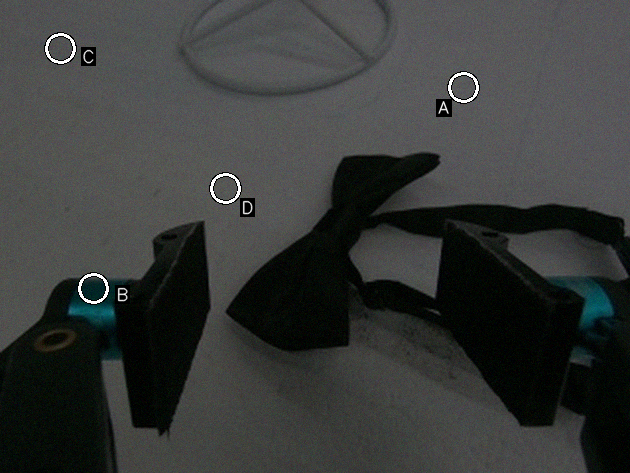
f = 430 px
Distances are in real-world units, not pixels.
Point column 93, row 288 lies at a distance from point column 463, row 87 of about 21.6 cm.
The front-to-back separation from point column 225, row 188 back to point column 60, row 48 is 7.9 cm.
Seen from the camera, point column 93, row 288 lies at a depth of 7.5 cm.
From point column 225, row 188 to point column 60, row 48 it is 18.9 cm.
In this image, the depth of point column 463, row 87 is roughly 23.3 cm.
